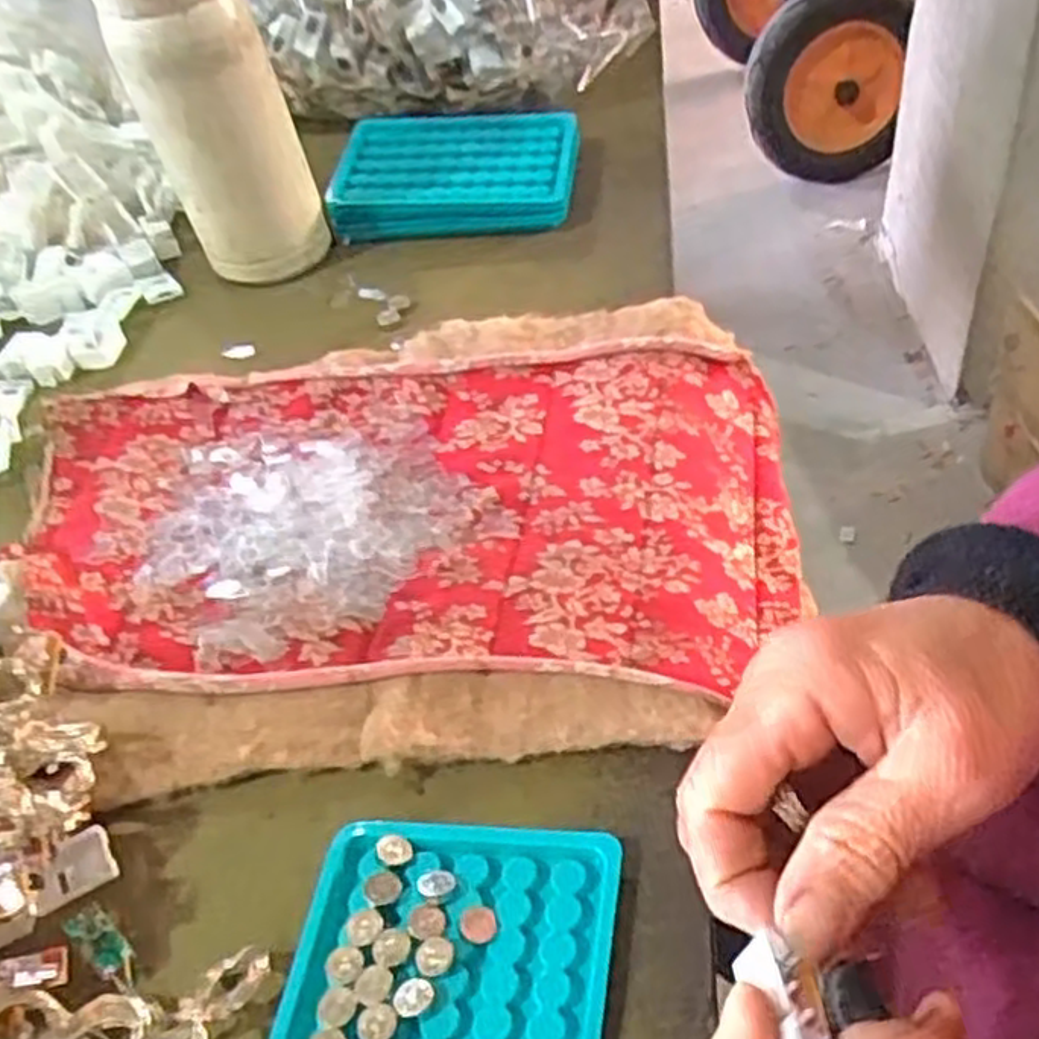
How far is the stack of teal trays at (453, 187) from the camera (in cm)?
56.4
